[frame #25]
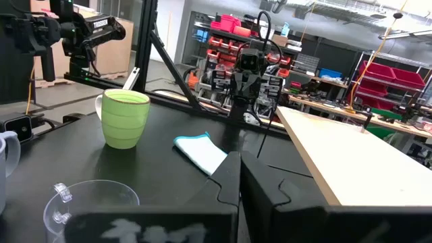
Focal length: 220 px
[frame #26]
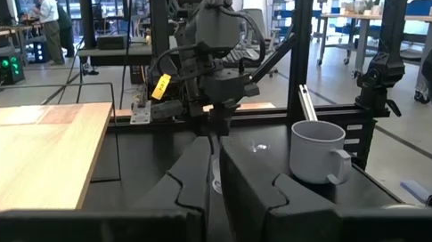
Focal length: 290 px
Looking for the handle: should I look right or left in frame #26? Right
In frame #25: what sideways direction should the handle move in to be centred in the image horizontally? Right
